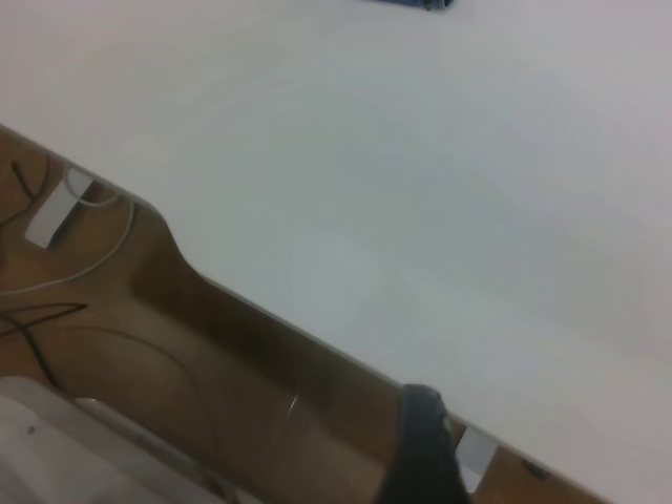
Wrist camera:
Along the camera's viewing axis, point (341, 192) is 39.5 cm out.
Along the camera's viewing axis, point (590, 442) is 34.9 cm out.
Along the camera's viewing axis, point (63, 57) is 43.2 cm out.
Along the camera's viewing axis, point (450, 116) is 40.2 cm out.
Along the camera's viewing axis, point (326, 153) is 40.2 cm out.
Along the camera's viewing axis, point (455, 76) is 40.8 cm out.
